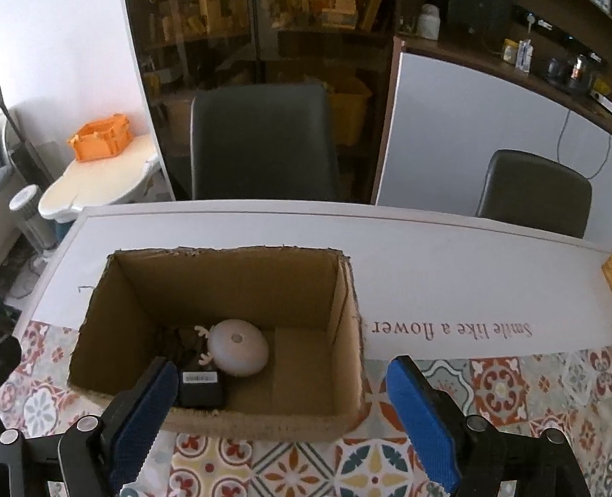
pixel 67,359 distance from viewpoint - 0.328 m
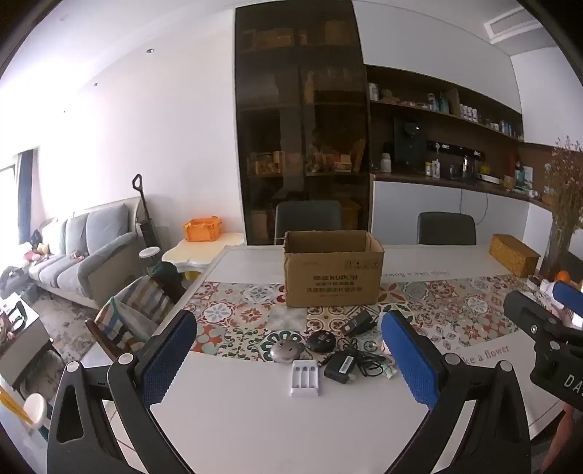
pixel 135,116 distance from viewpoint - 1.569 m
